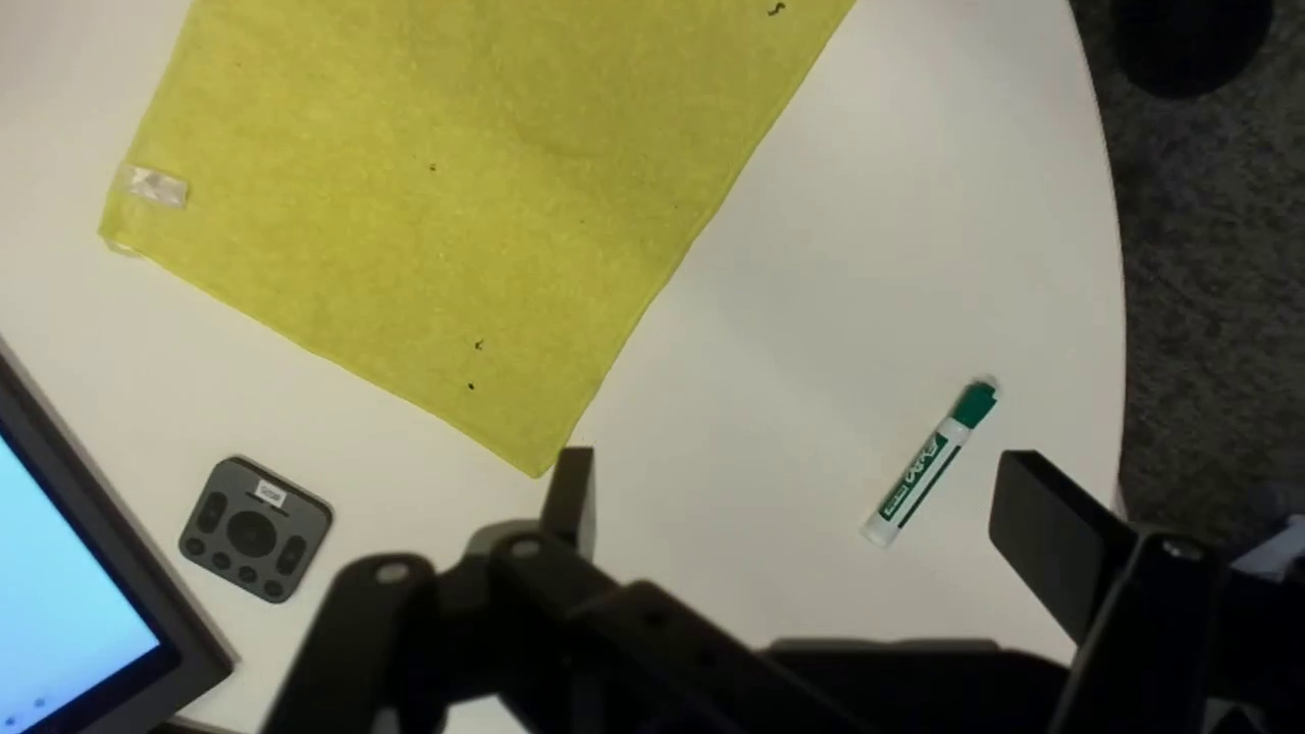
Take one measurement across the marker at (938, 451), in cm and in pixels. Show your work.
True span ≈ 12.3 cm
Edges: (872, 540), (990, 382)
Span in the image = √((990 − 872)² + (540 − 382)²) = 197 px
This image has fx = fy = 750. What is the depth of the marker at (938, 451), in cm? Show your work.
Depth = focal length × true span / span in the image = 750 × 12.3 / 197 = 46.8 cm
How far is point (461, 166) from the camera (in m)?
0.44
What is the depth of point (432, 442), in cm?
48.7
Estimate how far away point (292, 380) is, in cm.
48.2
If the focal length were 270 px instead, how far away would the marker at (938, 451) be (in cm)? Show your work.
Depth = focal length × true span / span in the image = 270 × 12.3 / 197 = 16.9 cm
